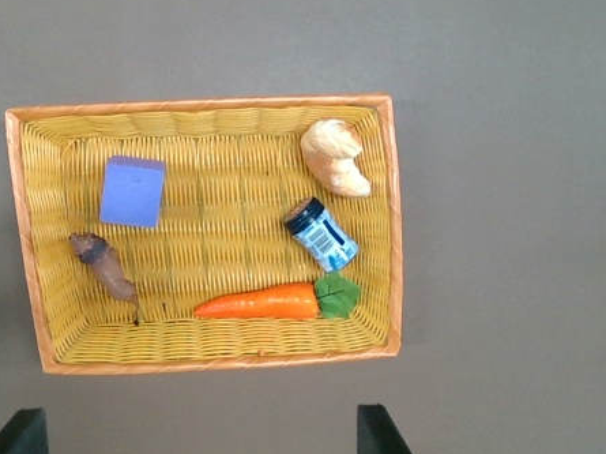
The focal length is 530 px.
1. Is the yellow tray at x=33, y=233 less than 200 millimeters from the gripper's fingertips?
nope
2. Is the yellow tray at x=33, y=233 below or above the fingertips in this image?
above
